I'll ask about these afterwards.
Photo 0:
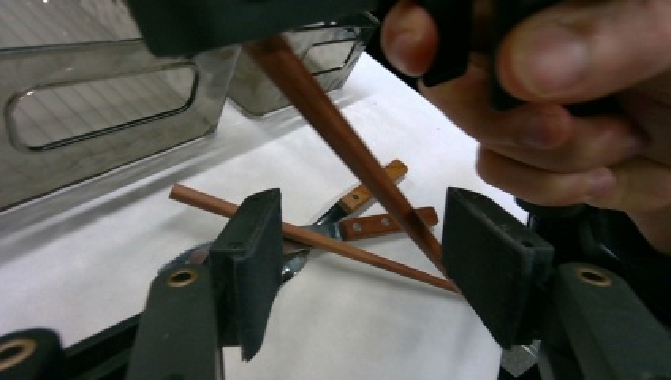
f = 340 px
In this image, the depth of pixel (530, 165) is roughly 0.10 meters.
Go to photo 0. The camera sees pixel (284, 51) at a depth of 0.07 meters.
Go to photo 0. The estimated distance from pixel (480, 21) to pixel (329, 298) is 0.15 meters.
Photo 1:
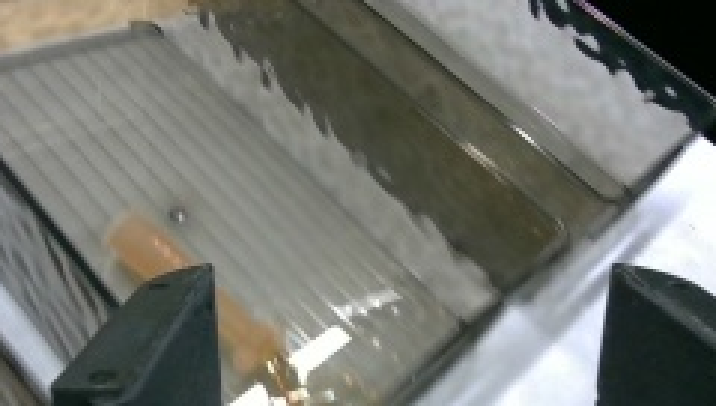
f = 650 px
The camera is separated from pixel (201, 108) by 0.34 meters.
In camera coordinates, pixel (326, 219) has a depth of 0.32 meters.
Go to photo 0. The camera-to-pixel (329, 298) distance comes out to 0.19 meters.
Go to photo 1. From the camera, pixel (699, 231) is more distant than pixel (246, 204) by 0.10 meters.
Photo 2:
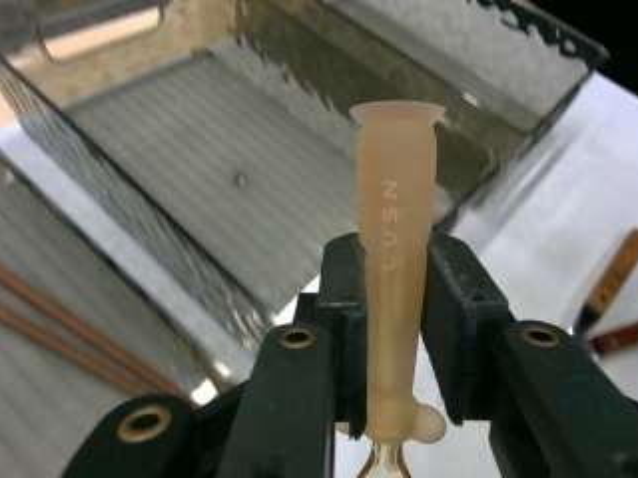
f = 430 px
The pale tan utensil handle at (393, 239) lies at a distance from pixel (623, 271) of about 0.28 meters.
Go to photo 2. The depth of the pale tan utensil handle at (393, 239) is 0.08 meters.
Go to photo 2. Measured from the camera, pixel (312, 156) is 0.32 meters away.
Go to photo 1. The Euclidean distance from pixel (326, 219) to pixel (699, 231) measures 0.25 meters.
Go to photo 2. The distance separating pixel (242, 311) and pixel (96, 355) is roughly 0.09 meters.
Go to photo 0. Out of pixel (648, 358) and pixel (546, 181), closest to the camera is pixel (648, 358).
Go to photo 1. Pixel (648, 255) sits 0.38 meters from the camera.
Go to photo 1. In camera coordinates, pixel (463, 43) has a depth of 0.46 meters.
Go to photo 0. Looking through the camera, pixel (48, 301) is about 0.14 meters away.
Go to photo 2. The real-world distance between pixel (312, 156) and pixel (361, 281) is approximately 0.25 meters.
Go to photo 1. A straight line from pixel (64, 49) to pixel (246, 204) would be 0.13 meters long.
